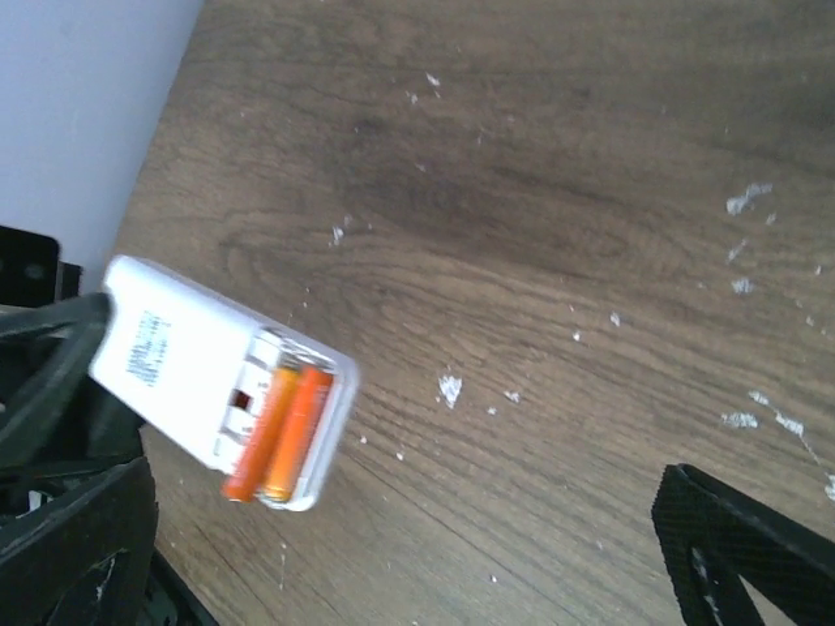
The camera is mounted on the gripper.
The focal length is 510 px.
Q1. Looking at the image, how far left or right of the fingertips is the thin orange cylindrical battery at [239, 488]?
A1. 5.7 cm to the left to line up with the thin orange cylindrical battery at [239, 488].

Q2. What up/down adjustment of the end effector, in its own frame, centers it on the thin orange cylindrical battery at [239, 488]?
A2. The gripper's vertical error to the thin orange cylindrical battery at [239, 488], expressed in its own frame, is 4.4 cm down.

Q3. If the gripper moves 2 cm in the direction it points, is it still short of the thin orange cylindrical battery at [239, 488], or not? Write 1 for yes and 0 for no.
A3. 1

